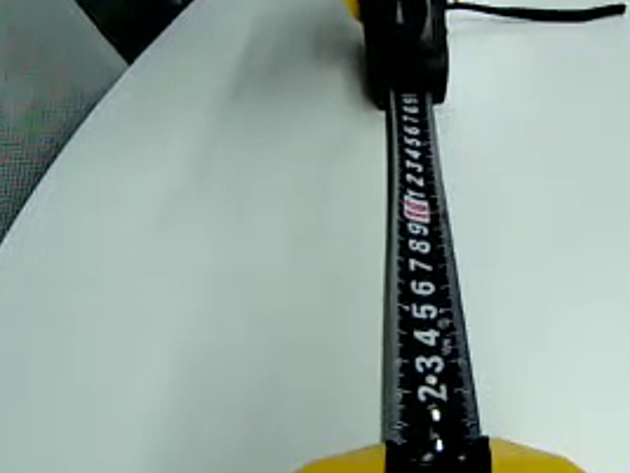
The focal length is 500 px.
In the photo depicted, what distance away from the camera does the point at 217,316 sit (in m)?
0.191

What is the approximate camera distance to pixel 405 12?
0.750 ft

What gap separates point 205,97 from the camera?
33.3 cm

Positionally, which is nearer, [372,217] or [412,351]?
[412,351]

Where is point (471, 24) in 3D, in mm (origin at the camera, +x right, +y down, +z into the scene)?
(107, -154, 323)

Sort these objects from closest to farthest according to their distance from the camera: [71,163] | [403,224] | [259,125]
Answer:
[403,224] < [259,125] < [71,163]

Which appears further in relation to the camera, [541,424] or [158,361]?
[158,361]

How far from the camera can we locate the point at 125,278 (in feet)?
0.725

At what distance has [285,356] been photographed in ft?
0.559

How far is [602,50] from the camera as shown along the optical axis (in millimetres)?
263

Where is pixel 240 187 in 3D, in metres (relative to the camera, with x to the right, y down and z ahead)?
(-0.037, -0.024, 0.247)

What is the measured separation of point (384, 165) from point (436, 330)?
0.104 meters

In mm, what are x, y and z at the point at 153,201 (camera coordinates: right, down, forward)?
(-88, -18, 258)

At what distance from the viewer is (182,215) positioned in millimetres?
243

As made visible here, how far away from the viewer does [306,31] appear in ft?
1.242

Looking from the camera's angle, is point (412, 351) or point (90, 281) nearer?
point (412, 351)

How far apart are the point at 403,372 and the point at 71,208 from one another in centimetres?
23.1

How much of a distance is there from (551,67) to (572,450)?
8.99 inches

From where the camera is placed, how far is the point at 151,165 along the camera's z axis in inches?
11.23

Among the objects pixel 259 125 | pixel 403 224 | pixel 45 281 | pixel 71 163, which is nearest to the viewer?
pixel 403 224

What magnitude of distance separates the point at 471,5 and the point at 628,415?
307 millimetres

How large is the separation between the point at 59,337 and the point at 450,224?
180mm

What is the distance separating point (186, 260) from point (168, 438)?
0.084 m
